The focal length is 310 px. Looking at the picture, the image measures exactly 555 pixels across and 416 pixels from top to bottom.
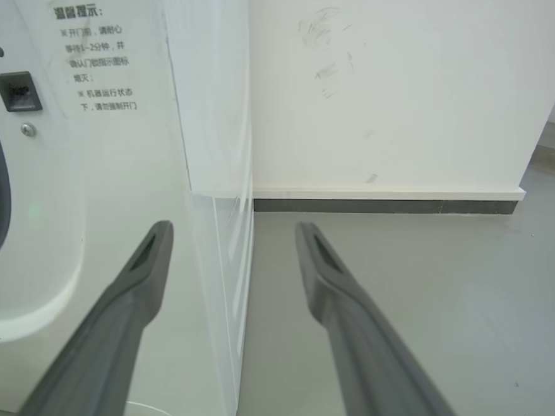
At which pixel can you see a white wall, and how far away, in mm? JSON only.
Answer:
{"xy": [396, 101], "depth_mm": 752}

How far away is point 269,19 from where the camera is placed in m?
0.67

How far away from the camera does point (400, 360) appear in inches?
2.70

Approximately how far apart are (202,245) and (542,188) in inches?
46.60

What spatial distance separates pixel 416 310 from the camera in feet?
2.12

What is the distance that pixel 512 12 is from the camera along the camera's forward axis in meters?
0.66

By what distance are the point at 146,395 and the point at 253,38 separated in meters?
0.69

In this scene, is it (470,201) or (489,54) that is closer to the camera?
(489,54)

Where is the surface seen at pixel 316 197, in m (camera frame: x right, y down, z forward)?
(0.104, -0.030, 0.877)

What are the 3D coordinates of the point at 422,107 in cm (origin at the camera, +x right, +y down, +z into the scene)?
(32.5, -22.8, 75.9)

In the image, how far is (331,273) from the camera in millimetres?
90

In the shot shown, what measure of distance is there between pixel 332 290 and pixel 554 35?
89.1 cm

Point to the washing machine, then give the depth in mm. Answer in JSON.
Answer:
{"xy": [91, 210], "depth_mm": 185}

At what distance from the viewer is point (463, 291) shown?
69.2cm

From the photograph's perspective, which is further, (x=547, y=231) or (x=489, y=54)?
(x=547, y=231)

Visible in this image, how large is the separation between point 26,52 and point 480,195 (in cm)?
96.0

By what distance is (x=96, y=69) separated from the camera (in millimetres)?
139

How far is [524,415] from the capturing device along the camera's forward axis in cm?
48.9
